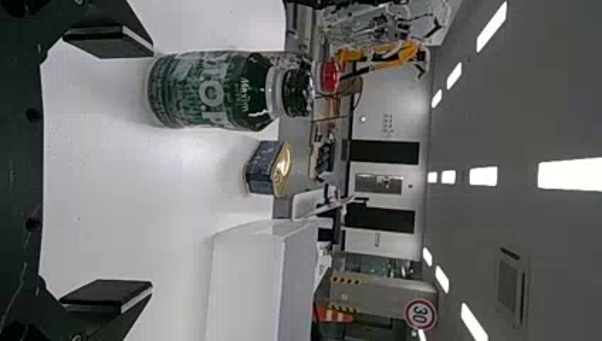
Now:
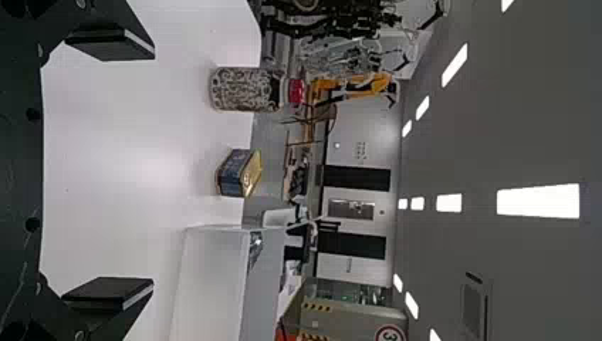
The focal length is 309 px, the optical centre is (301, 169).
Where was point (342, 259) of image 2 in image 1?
[371, 233]
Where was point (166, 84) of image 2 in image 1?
hidden
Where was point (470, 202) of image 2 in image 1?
[507, 175]
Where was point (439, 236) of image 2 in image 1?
[472, 211]
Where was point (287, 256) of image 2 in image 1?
[317, 237]
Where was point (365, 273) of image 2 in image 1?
[394, 247]
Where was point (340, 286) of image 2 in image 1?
[368, 259]
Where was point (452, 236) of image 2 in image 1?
[486, 211]
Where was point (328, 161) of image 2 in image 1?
[354, 135]
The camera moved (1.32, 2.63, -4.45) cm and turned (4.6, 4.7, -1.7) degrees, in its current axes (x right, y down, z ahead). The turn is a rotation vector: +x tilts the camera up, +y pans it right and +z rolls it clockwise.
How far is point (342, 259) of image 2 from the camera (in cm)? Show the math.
Same point in image 1: (371, 233)
Lens distortion: small
Without the rotation = (371, 233) rotated by (-4.6, -4.7, 1.7) degrees = (344, 260)
Shift in x = 344 - 342 = 2 px, too small to triangulate
Estimated depth ≈ 797.3 cm
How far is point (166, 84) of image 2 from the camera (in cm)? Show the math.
Same point in image 1: hidden, so can't triangulate
Estimated depth ≈ 33.6 cm
